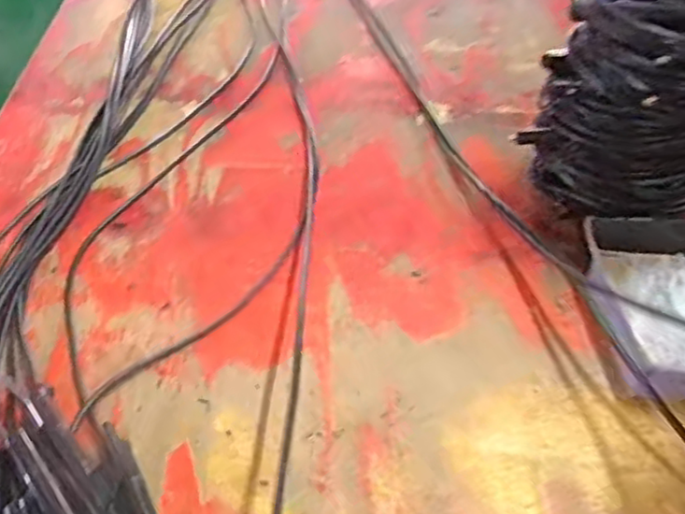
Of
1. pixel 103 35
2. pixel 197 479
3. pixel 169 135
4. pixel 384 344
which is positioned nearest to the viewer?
pixel 197 479

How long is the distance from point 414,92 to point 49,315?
82.1 centimetres

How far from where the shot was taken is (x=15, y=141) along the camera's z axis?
3.615ft

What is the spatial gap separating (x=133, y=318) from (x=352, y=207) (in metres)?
0.373

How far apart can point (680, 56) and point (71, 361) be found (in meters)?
0.853

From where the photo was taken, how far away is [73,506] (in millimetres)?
653

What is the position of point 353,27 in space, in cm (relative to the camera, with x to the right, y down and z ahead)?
(1.9, -50.8, 146.7)

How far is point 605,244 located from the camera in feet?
3.458

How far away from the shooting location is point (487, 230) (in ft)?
3.518

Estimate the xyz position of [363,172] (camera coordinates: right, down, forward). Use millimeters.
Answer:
(29, -147, 1158)

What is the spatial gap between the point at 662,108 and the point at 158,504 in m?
0.811

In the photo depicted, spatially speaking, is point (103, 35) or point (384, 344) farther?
point (103, 35)

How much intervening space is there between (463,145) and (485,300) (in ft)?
1.420

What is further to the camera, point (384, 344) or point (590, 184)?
point (590, 184)

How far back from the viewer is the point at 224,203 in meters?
1.047

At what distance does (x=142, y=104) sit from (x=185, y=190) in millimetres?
262

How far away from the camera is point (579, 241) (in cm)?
104.2

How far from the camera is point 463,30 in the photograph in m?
1.808

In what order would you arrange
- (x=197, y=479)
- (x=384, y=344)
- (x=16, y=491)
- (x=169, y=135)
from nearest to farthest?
(x=16, y=491) < (x=197, y=479) < (x=384, y=344) < (x=169, y=135)

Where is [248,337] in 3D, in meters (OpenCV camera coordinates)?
(-0.130, 0.108, 0.889)

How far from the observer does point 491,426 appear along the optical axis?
0.848 metres

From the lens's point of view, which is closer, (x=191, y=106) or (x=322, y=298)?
(x=322, y=298)

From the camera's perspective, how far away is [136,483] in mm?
702
